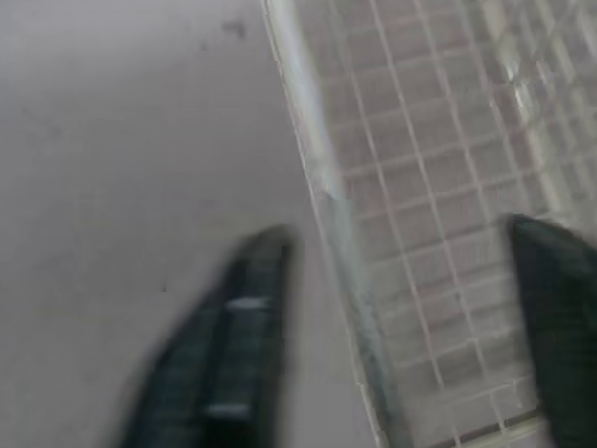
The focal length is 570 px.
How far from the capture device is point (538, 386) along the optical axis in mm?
87

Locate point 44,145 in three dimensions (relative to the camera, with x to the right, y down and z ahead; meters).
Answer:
(-0.073, -0.023, 0.169)

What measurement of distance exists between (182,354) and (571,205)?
5.43 inches

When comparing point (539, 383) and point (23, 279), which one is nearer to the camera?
point (539, 383)

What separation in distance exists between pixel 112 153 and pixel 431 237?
0.095 metres

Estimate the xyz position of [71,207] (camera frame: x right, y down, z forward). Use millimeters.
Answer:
(-64, -5, 166)

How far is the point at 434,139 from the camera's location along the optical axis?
0.166 meters

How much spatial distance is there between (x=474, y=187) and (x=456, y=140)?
1.5 centimetres

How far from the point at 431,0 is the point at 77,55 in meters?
0.110

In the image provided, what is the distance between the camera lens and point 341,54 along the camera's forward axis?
0.556 feet

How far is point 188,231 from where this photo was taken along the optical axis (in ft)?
0.536

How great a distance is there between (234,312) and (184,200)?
0.095m

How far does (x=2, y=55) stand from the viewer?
0.564 feet

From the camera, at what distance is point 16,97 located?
0.170 meters

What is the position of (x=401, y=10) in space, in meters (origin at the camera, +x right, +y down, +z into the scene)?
(0.032, -0.067, 0.172)

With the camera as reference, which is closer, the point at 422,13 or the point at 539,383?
the point at 539,383

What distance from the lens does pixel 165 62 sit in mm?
171

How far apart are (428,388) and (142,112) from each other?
0.112 meters

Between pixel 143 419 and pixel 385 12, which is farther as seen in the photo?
pixel 385 12

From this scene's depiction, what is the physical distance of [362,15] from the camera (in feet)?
0.562

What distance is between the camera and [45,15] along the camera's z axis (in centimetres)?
17.3
